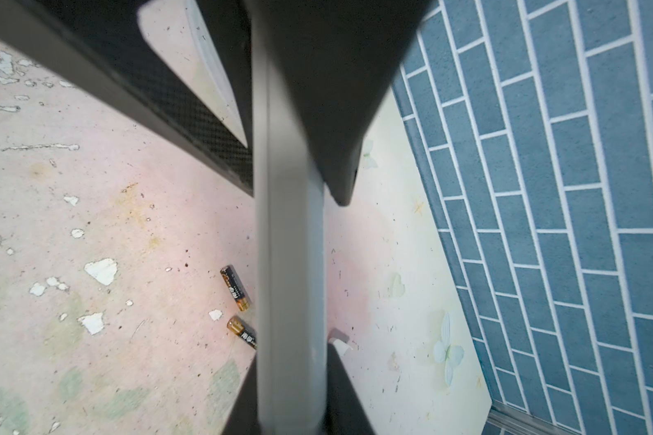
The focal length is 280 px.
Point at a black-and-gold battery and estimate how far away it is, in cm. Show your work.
Pixel: (229, 275)
Edges: (225, 267), (246, 309)
Apparent span = sqrt((246 - 225)^2 + (309 - 267)^2) = 47 px
Actual span ≈ 4.5 cm
Distance from the camera = focal length * actual span / apparent span = 280 * 4.5 / 47 = 26.8 cm
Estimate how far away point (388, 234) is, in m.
0.429
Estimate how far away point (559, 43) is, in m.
0.333
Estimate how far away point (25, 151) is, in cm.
19.4
